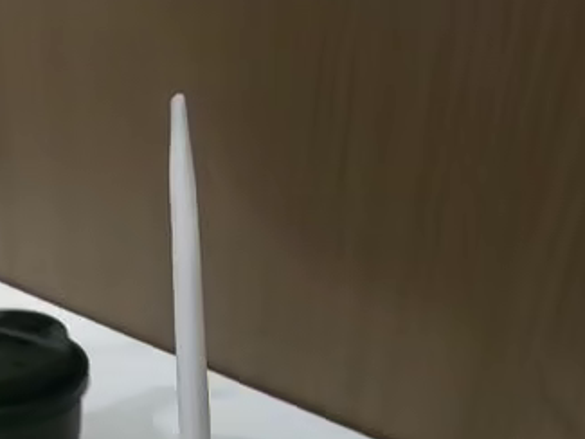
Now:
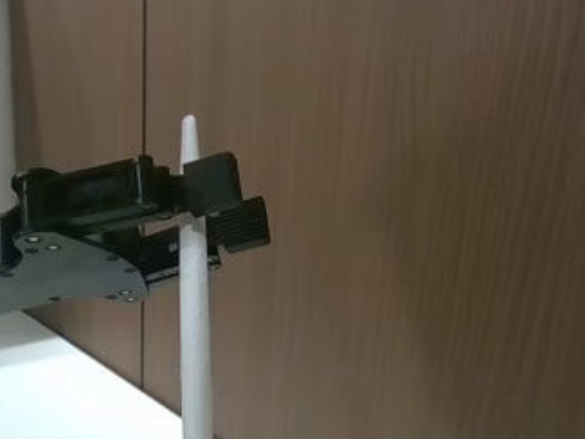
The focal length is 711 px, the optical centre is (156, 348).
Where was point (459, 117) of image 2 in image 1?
out of view
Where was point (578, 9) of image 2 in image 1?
out of view
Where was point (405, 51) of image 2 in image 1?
out of view
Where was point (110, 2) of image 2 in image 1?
out of view
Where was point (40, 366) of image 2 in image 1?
out of view
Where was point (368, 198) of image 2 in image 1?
out of view
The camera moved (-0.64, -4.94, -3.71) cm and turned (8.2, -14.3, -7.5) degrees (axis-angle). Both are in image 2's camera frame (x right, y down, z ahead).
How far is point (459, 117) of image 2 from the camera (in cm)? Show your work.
Match in image 1: out of view, so can't triangulate
Depth by eye ~ 42.0 cm
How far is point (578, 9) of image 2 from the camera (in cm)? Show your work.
Match in image 1: out of view, so can't triangulate
Depth by eye ~ 35.2 cm
